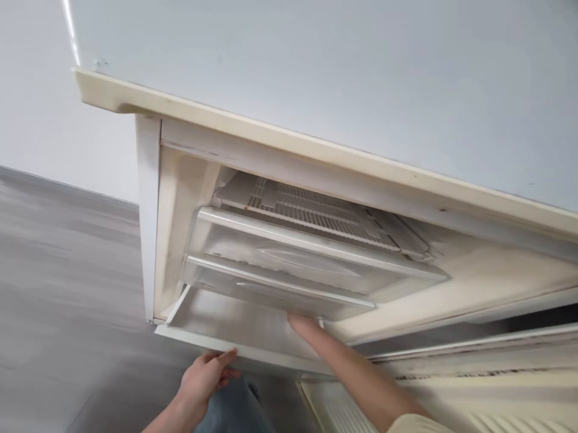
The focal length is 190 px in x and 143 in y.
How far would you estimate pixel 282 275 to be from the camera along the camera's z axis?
0.337 metres

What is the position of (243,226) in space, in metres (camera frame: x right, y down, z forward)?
(-0.063, 0.019, 0.250)

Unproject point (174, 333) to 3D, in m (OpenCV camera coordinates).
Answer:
(-0.221, 0.307, 0.320)

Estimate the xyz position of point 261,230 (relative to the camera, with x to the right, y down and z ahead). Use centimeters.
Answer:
(-3.8, 2.7, 25.7)

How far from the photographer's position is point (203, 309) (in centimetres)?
53.9

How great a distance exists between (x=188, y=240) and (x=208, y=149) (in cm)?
21.7

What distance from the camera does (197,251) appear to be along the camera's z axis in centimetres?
31.3

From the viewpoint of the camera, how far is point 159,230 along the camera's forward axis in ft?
0.710

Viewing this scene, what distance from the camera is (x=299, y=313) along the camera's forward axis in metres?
0.478

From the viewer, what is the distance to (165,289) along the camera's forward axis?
1.162 feet

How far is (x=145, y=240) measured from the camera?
228 mm

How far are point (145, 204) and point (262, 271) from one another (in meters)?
0.241

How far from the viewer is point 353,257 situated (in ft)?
0.979

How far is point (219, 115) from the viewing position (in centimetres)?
8.5
